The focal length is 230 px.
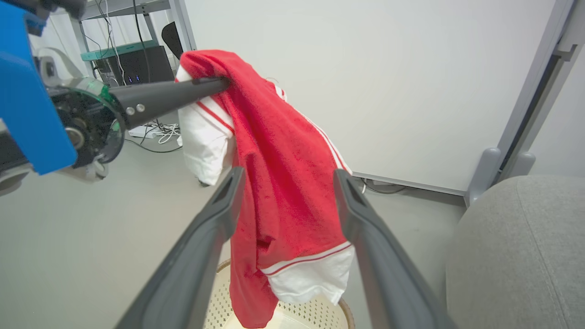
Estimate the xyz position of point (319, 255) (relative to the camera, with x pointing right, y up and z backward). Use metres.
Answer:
(0.026, -0.086, -0.206)

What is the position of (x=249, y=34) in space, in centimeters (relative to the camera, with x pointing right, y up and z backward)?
(-12.9, 40.0, -69.5)

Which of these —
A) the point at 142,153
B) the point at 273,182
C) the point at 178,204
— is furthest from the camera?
the point at 142,153

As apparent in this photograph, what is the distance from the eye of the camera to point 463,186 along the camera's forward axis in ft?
2.211

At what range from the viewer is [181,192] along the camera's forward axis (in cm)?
92.2

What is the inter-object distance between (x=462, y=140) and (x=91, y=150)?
76.1cm

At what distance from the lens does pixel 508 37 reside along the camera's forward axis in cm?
45.1

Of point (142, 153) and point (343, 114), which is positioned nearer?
point (343, 114)

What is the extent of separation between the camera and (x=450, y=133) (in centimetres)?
60.8

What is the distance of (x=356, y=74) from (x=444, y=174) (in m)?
0.408

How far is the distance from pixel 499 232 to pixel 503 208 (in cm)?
4.6

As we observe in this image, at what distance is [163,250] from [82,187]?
2.180 feet

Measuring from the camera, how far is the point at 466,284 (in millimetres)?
332

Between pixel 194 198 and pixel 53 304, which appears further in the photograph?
pixel 194 198

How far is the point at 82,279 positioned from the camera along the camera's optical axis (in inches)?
24.66

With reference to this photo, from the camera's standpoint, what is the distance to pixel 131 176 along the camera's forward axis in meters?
1.057

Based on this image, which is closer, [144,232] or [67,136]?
[67,136]

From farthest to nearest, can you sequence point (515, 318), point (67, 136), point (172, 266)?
point (515, 318) > point (67, 136) > point (172, 266)

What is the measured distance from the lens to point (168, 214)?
0.824 metres

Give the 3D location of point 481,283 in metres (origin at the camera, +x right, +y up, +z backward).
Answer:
(0.263, -0.165, -0.293)

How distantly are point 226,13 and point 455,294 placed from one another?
89.6cm

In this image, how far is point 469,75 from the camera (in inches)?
20.47

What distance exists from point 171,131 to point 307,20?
114.4 cm
